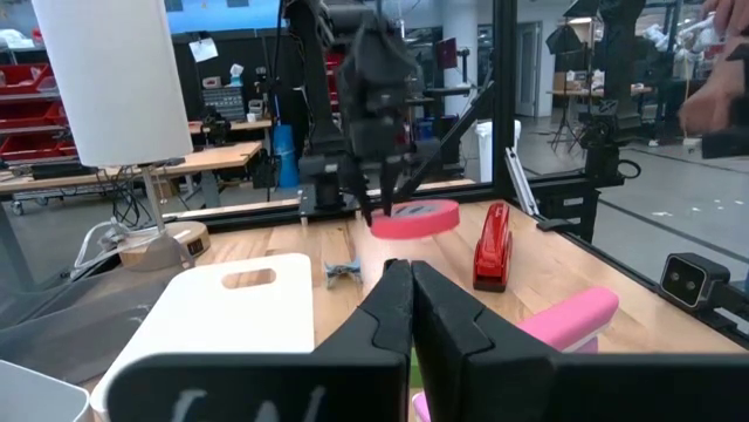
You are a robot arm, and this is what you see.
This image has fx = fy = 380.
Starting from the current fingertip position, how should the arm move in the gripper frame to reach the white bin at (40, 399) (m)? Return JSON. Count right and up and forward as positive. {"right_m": -0.239, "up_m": -0.148, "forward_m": 0.099}
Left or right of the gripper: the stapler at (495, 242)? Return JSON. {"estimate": "right"}
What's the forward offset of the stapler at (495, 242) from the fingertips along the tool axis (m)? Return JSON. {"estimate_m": 0.351}
